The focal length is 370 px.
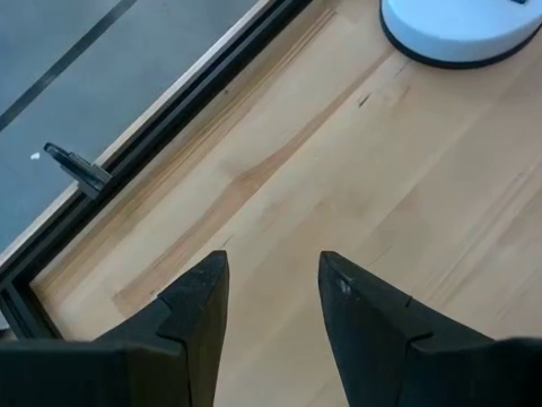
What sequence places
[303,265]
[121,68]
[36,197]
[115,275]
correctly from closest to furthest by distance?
[303,265]
[115,275]
[36,197]
[121,68]

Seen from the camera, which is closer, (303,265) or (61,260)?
(303,265)

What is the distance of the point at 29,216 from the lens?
134.2 centimetres

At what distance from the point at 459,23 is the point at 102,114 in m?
1.431

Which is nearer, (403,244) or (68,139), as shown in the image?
(403,244)

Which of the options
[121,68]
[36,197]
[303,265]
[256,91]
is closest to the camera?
[303,265]

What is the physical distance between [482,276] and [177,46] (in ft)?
4.892

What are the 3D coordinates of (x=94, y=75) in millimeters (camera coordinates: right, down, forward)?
(-755, -547, 1505)

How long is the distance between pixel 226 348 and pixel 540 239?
23.0cm

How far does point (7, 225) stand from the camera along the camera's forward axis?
1346 millimetres

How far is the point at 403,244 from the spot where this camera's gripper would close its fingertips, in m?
0.187

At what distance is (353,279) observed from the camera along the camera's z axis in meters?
0.086

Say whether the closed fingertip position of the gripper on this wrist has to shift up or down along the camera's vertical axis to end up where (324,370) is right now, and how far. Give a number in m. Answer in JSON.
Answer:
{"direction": "down", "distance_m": 0.095}

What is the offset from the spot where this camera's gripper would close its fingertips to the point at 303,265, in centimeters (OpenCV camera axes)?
(2.2, 2.6, 16.8)

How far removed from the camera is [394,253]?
270 millimetres

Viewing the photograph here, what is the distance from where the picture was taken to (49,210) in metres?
0.315

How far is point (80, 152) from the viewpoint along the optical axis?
139.1 centimetres

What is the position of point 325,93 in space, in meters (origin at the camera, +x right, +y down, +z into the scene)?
(0.046, -0.095, 0.320)

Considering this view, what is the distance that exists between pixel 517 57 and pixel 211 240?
0.283 meters

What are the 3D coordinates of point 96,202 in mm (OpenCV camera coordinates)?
(-153, 0, 310)

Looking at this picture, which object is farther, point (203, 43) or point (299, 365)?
point (203, 43)

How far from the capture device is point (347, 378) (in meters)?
0.086

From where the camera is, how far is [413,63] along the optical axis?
31.5cm

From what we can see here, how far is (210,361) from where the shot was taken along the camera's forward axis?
0.253ft

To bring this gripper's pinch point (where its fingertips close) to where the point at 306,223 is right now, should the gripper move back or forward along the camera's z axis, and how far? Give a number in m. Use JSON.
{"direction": "forward", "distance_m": 0.178}

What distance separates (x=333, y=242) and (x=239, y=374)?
118 mm

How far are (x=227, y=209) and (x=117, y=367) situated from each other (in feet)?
0.881
